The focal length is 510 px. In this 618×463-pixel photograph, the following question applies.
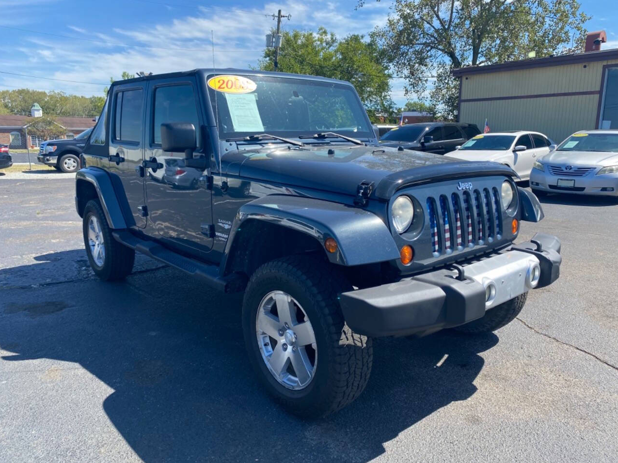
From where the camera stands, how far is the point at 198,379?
3.31 metres

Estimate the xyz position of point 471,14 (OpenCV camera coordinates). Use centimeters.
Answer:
(810, -1085, 2544)

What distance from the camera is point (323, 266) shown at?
275cm

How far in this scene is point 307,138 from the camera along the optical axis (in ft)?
13.0

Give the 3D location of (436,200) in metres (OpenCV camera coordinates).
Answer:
(0.72, -0.17, 2.85)

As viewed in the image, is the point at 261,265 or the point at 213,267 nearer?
the point at 261,265

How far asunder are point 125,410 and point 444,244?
2068 mm

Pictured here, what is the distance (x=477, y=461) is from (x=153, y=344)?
2.45m

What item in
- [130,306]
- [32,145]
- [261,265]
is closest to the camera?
[261,265]

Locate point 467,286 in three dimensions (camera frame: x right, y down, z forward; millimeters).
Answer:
(782, 270, 2506)

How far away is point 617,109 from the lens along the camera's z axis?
17.9 m

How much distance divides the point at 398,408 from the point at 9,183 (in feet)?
50.5

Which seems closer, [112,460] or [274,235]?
[112,460]

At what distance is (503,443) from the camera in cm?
262

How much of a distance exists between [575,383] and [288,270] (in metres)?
2.01

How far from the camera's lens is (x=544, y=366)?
136 inches

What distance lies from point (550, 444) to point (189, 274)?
2495 mm

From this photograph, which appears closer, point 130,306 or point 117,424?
point 117,424

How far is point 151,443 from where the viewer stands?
265 centimetres

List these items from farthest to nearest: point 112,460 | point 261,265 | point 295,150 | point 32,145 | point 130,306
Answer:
point 32,145 > point 130,306 > point 295,150 > point 261,265 > point 112,460

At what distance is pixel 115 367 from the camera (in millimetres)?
3499

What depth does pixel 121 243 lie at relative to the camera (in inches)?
194

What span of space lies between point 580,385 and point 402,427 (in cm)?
128
